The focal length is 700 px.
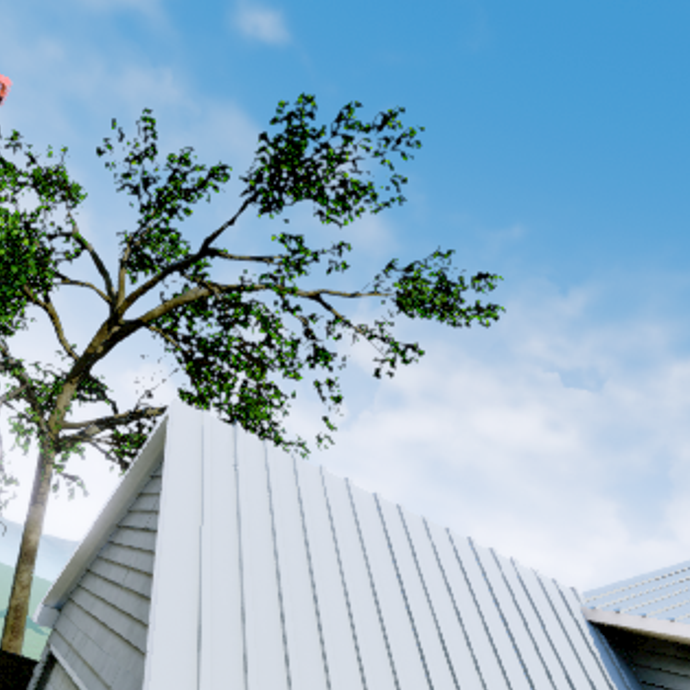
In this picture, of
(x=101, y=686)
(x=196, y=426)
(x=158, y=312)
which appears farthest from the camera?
(x=158, y=312)

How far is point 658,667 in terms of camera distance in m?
10.5

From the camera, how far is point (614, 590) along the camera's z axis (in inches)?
479

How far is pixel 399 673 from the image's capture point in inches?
279

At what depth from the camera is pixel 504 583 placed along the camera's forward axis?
10.5m

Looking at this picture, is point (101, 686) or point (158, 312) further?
point (158, 312)

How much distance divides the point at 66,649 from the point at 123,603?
6.80ft

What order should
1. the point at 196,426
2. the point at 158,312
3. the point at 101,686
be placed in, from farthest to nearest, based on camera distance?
the point at 158,312
the point at 196,426
the point at 101,686

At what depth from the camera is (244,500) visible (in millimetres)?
8011

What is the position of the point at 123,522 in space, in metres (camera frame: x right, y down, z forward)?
(-3.18, 2.57, 9.59)

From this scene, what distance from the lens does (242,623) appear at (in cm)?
636

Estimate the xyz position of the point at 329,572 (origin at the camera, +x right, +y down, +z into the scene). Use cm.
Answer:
(-19, 272, 793)

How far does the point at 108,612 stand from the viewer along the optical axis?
8.19 meters

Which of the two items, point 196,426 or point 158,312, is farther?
point 158,312

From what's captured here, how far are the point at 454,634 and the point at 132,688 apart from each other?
4.14 metres

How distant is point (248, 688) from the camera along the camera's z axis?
5658mm

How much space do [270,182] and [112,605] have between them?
510 inches

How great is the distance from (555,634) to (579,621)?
1005 mm

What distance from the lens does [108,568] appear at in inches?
361

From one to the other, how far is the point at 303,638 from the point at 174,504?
1967 millimetres

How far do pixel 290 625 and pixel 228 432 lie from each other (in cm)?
317

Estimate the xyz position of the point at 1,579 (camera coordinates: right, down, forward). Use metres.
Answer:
(-32.61, 22.27, 62.10)
